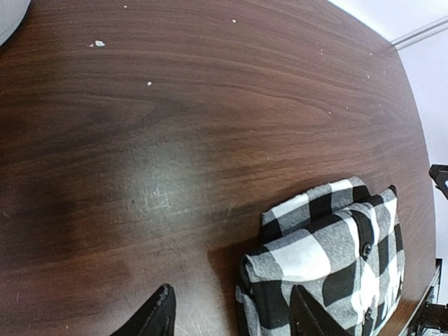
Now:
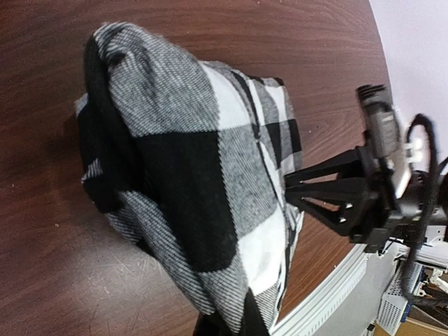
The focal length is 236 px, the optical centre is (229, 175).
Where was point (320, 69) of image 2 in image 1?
[379, 179]
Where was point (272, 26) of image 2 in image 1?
[342, 141]
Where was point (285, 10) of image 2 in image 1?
[352, 118]
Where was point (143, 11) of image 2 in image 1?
[220, 131]
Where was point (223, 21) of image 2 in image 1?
[301, 141]
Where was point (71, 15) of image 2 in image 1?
[134, 128]
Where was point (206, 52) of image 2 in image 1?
[286, 183]
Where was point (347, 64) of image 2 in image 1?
[399, 164]
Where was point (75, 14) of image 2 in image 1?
[139, 127]
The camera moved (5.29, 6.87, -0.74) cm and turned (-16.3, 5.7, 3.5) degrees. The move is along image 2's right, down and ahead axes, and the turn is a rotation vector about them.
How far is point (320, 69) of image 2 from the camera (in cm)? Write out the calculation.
In image 1: (379, 179)
Lens distortion: too large to triangulate
Estimated depth ≈ 32.7 cm
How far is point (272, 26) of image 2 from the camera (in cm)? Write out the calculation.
In image 1: (342, 141)
Lens distortion: too large to triangulate
Estimated depth ≈ 26.4 cm
